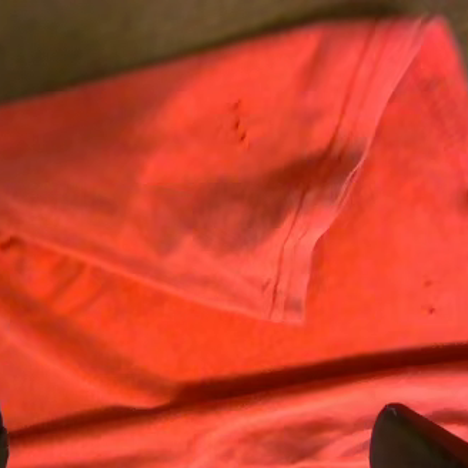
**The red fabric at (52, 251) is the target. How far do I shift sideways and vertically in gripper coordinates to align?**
2.8 inches to the left, then 1.0 inches down.

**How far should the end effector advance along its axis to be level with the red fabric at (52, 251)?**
5.7 inches.

